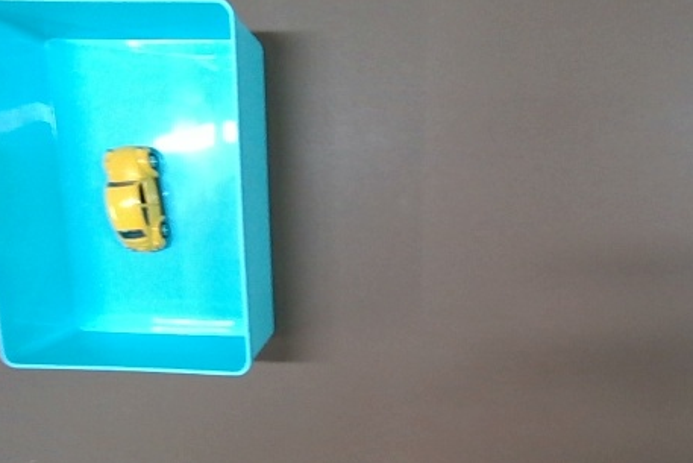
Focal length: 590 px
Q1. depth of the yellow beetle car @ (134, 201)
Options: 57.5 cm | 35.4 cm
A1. 57.5 cm

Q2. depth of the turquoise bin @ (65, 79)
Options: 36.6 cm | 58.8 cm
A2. 58.8 cm

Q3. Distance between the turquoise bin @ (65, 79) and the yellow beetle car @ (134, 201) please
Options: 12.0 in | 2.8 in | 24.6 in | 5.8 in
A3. 5.8 in

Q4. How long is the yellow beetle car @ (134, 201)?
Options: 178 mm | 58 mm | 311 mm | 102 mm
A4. 102 mm

